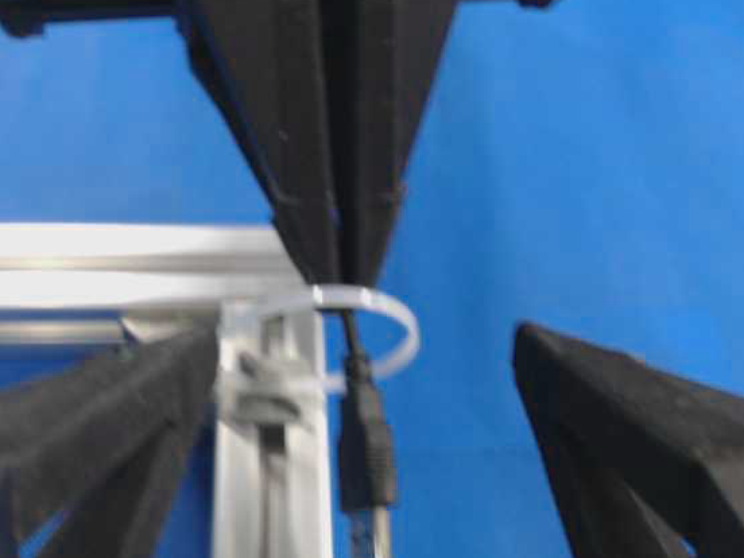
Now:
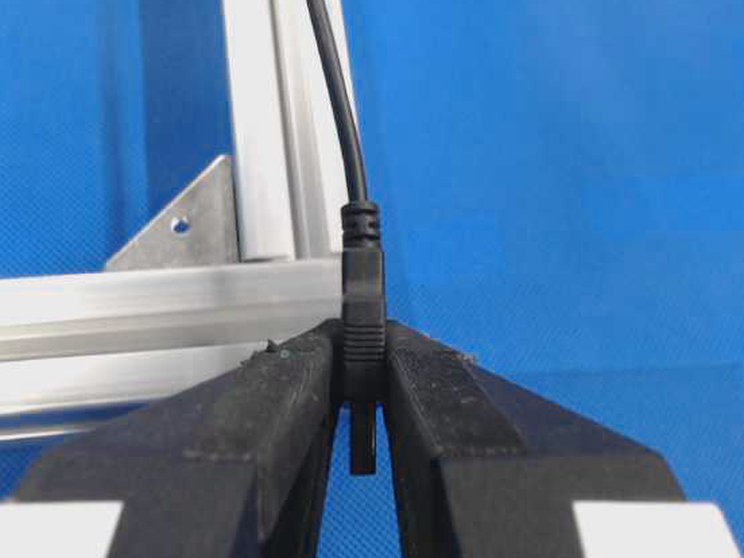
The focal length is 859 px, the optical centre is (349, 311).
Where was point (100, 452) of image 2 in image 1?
on the gripper
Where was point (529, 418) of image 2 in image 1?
on the gripper
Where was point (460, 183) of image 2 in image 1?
out of view
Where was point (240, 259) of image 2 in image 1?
out of view
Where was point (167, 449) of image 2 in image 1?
on the gripper
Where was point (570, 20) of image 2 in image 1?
out of view
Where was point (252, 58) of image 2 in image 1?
out of view
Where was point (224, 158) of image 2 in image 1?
out of view
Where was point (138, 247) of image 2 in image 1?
out of view
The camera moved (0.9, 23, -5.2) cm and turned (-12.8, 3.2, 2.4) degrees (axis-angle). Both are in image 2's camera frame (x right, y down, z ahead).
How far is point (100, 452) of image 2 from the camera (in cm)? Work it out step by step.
In image 1: it moves with the camera, so can't triangulate
Estimated depth ≈ 7.7 cm
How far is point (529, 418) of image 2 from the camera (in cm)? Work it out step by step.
In image 1: it moves with the camera, so can't triangulate
Estimated depth ≈ 9.0 cm
